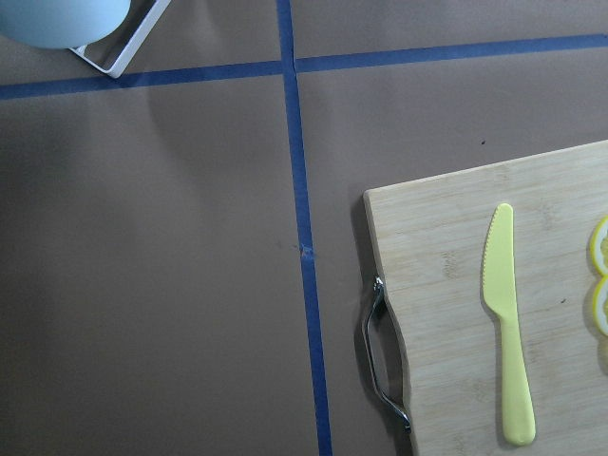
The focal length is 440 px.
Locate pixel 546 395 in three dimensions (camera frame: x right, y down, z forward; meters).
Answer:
(0.176, 0.120, 0.320)

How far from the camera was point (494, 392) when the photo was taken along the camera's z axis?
1.042 feet

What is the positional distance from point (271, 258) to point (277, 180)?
5.6 cm

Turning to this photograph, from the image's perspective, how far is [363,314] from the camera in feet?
1.062

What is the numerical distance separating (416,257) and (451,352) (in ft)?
0.240

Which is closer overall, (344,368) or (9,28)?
(9,28)

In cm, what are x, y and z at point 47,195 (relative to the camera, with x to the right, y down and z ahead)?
(-18.1, -2.5, 31.1)

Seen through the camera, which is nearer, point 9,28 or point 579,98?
point 9,28

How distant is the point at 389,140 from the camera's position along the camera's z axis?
1.047ft

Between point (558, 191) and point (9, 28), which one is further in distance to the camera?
point (558, 191)

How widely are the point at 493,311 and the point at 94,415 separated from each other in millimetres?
295

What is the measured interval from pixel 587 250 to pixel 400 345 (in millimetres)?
150

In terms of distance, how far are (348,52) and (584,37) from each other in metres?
0.174

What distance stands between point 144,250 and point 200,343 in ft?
0.256

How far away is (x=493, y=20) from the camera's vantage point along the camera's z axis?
318mm

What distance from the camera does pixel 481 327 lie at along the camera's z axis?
1.032 ft

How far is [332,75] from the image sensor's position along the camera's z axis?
316mm

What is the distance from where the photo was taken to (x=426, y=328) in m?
0.313

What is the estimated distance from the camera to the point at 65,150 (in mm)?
311

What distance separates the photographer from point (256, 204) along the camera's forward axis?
1.043ft

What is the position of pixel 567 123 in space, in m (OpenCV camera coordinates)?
(0.193, -0.078, 0.323)
